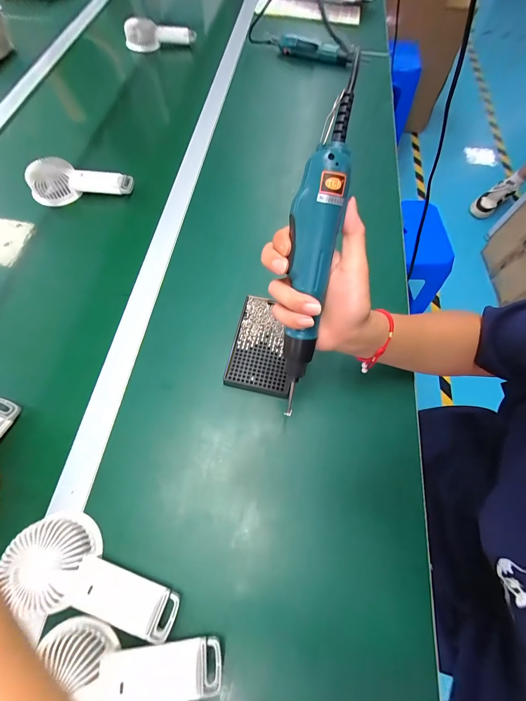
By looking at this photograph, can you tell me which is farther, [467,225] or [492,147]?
[492,147]

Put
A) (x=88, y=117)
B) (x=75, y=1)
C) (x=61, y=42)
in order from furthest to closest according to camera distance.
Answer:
(x=88, y=117) → (x=61, y=42) → (x=75, y=1)

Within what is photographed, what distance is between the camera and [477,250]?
1.340 meters

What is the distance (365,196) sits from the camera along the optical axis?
0.708m

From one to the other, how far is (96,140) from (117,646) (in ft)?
7.664

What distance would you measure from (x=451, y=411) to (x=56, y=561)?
550mm

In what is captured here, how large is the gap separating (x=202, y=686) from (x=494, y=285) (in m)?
1.573

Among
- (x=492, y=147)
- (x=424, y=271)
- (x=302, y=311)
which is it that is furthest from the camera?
(x=492, y=147)

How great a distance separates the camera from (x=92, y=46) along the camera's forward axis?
49.82 inches

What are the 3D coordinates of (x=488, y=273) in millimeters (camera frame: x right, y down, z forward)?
(995, -338, 1304)

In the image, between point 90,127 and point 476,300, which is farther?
point 90,127

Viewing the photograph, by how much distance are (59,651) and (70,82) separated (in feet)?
6.661

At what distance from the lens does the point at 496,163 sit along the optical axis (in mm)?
2001

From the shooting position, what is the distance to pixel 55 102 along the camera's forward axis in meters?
1.357

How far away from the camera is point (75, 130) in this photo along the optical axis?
152.6 cm

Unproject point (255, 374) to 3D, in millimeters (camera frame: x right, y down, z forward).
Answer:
(-10, 33, 406)

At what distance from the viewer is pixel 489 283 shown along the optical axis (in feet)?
4.235

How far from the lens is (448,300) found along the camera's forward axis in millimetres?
1341

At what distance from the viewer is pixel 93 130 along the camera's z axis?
1688 millimetres

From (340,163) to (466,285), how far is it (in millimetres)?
1393

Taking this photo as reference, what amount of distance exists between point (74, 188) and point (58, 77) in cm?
124.9

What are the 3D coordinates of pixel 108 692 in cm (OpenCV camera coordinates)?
(-13.4, 29.8, 25.7)

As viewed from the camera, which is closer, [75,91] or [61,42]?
[61,42]
